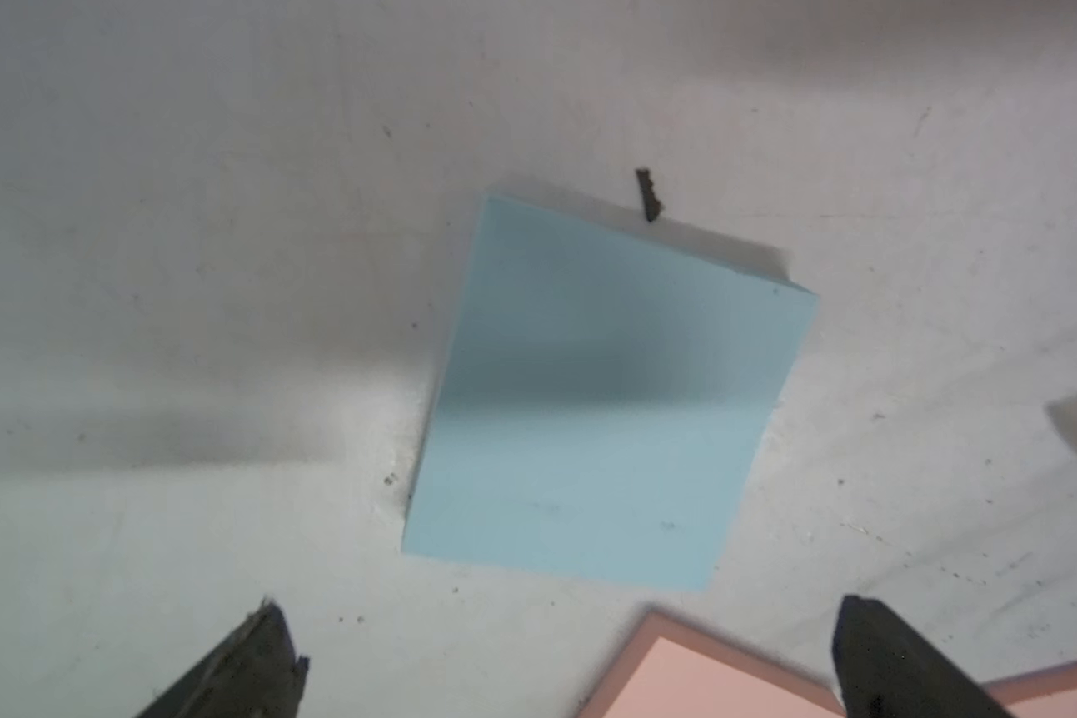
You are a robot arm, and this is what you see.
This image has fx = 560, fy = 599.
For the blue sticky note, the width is 7.7 centimetres.
